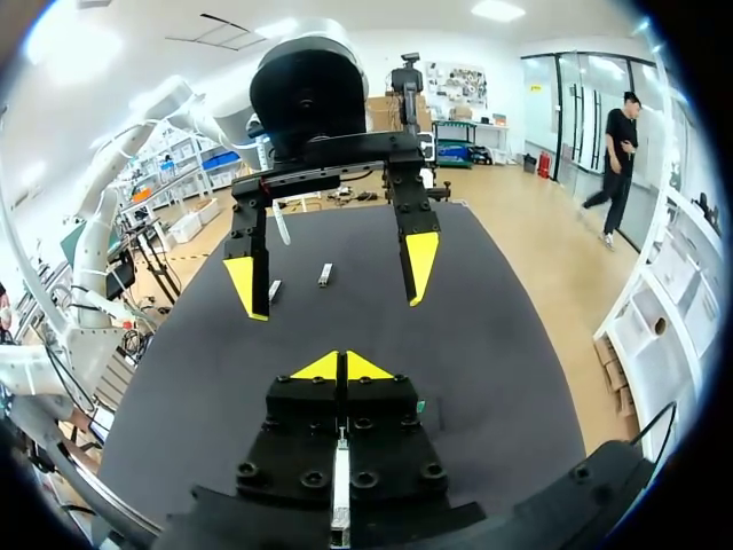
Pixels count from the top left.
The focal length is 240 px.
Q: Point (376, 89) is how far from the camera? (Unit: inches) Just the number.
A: 111.8
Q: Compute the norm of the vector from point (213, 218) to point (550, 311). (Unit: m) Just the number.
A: 3.716
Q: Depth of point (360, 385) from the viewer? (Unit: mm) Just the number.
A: 79
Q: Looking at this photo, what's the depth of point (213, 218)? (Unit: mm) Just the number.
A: 2908
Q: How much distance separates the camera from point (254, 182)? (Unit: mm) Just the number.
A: 151
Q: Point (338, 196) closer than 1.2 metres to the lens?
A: No
